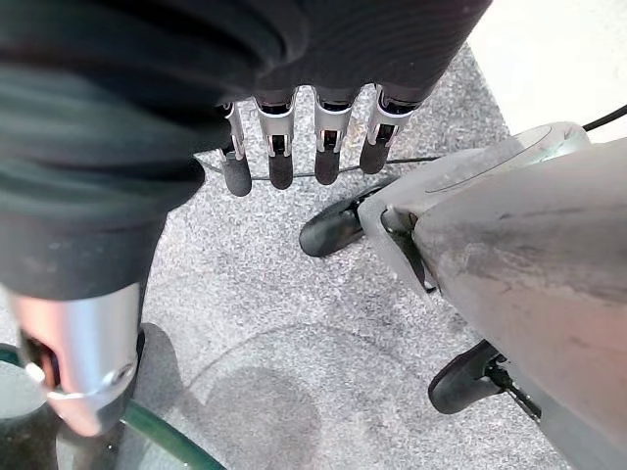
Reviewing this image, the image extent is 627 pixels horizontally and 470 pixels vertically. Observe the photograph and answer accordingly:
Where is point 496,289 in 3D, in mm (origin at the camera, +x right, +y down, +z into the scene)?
(62, 12, 97)

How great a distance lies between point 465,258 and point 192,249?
51.1 centimetres

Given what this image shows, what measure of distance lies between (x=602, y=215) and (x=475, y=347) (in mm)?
553

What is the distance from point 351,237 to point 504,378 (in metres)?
0.314

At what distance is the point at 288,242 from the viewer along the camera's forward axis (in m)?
0.548

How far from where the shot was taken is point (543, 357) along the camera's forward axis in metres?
0.083

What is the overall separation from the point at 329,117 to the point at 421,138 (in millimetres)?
437

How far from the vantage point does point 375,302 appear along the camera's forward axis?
55.5 centimetres

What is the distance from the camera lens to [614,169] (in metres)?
0.070

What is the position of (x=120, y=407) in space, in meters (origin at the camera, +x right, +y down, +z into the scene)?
(-0.045, 0.039, 0.078)

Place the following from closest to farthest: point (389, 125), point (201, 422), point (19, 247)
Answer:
point (19, 247) → point (389, 125) → point (201, 422)

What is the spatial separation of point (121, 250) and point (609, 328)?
0.095 metres

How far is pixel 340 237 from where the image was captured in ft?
1.689

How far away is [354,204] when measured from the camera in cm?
49.5

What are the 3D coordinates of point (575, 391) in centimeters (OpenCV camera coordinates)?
(6.8, 3.4, 7.5)

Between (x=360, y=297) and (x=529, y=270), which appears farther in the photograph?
(x=360, y=297)

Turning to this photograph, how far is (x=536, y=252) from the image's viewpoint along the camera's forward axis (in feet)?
0.267

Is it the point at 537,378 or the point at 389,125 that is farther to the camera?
the point at 389,125

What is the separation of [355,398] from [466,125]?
507 millimetres

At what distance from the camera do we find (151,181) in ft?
0.161

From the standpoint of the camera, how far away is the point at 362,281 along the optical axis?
0.551 meters

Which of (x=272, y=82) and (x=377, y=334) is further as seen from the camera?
(x=377, y=334)

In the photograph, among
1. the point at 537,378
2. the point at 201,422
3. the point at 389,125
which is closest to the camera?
the point at 537,378
